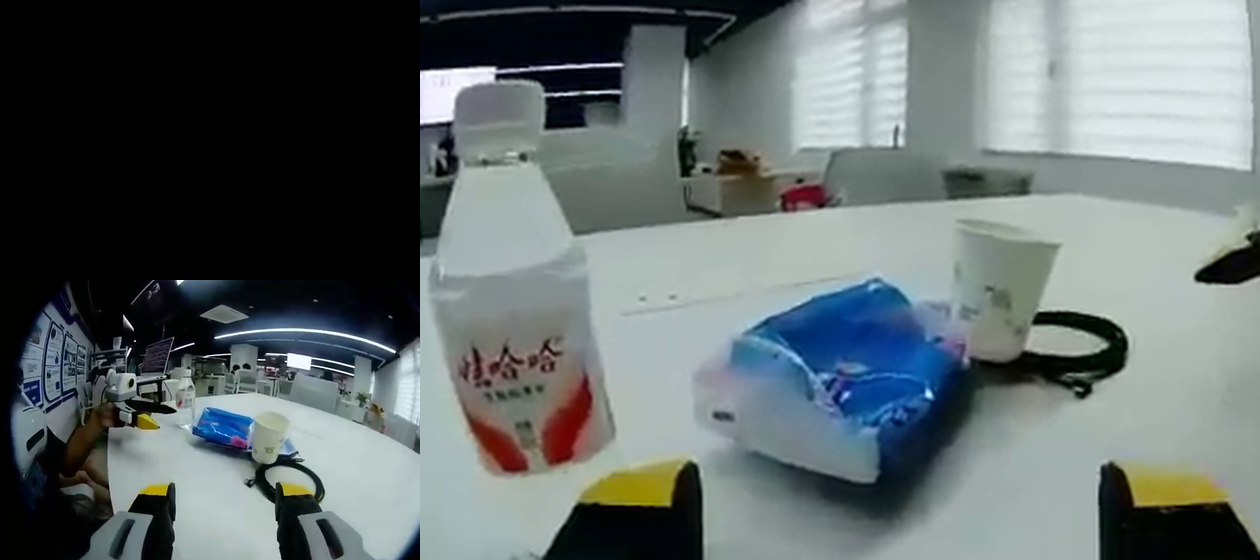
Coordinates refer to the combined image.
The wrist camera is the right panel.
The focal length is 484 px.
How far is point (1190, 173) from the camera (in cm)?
211.5
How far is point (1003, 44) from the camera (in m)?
2.79
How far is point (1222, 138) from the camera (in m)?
1.97
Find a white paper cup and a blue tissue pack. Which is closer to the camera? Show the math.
White paper cup: pixel (1003, 287), depth ≈ 29.5 cm
Blue tissue pack: pixel (842, 378), depth ≈ 21.3 cm
Compare the depths: 21.3 < 29.5
Closer: blue tissue pack
